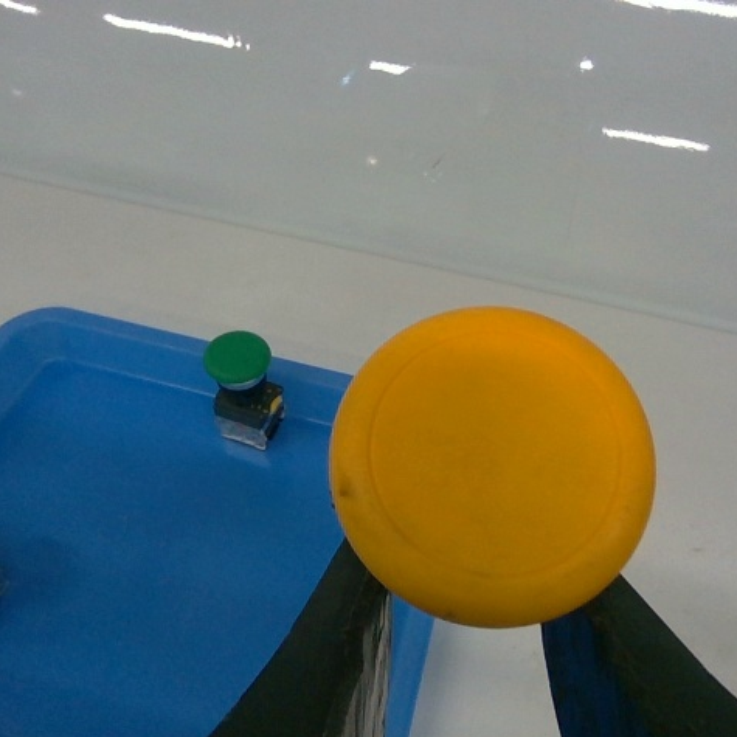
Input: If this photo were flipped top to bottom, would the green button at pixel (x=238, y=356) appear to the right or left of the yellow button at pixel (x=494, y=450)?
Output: left
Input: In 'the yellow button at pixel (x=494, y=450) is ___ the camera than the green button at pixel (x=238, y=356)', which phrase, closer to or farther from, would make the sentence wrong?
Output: farther from
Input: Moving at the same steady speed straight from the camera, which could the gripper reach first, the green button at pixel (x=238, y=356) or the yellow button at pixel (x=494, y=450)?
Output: the yellow button
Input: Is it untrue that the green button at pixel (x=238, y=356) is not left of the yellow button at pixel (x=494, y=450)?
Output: yes
